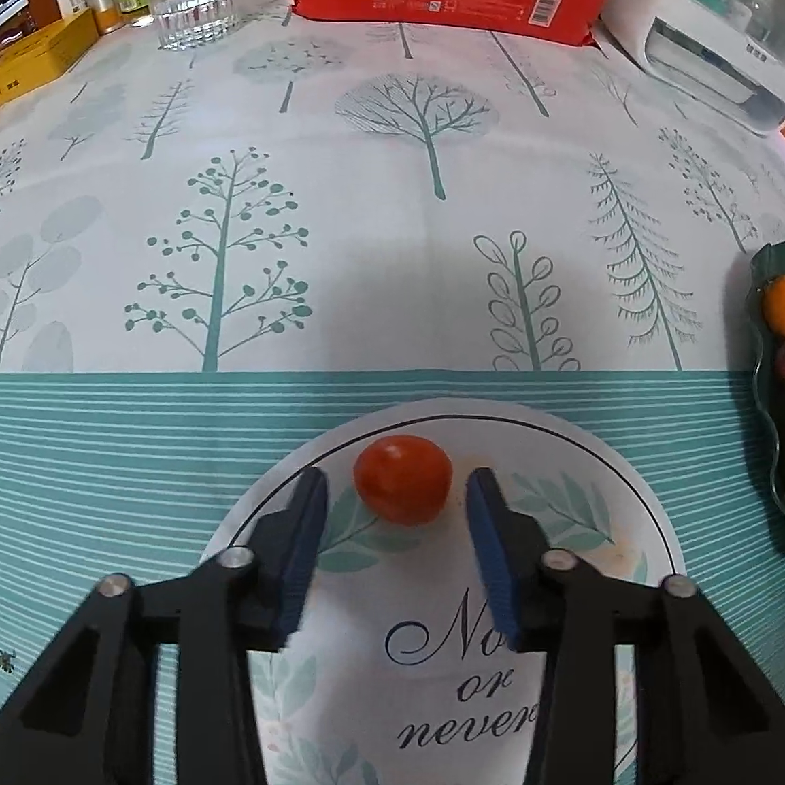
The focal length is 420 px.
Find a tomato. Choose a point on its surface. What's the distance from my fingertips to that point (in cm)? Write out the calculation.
Where the fingertips would meet: pixel (389, 483), depth ≈ 13.1 cm
Tomato: pixel (402, 477), depth ≈ 12.0 cm
Ahead = object depth - fingertip depth = 12.0 - 13.1 = -1.1 cm
Right of the fingertips ≈ 0.4 cm
Down from the fingertips ≈ -0.5 cm
Total distance = √(ahead² + right² + down²) = √((-1.1)² + 0.4² + (-0.5)²) = 1.3 cm
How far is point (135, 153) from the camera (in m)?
0.190
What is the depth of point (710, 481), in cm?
14.8
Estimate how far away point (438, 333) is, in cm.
16.2
